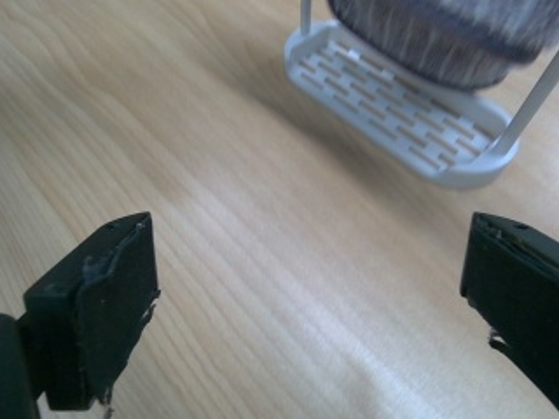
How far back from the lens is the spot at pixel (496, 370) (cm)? From the look of it, the spot at pixel (496, 370) is 16.8 cm from the camera.
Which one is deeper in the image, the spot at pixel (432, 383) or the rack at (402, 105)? Between the rack at (402, 105) and the spot at pixel (432, 383), the one lying at greater depth is the rack at (402, 105).
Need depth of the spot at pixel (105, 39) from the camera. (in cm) Seen from the camera, the spot at pixel (105, 39) lies at a depth of 30.9 cm.
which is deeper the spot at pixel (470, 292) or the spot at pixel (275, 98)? For the spot at pixel (470, 292) versus the spot at pixel (275, 98), the deeper object is the spot at pixel (275, 98).
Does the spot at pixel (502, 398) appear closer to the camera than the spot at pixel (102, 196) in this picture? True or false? true
